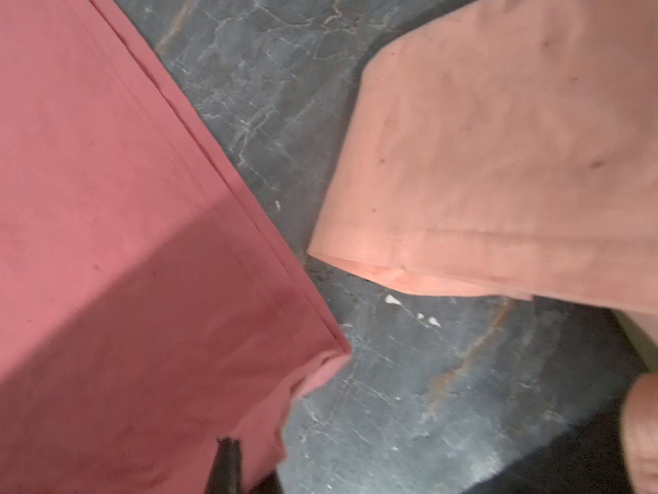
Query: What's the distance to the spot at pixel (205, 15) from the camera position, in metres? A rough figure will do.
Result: 0.25 m.
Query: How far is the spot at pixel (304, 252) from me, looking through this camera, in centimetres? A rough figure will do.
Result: 24 cm.
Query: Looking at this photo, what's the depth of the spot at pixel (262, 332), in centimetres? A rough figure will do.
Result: 23 cm.
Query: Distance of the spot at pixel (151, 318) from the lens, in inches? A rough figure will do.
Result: 9 in.
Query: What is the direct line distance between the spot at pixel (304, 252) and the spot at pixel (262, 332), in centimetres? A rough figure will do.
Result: 5 cm.
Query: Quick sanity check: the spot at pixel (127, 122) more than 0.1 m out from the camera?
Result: Yes.
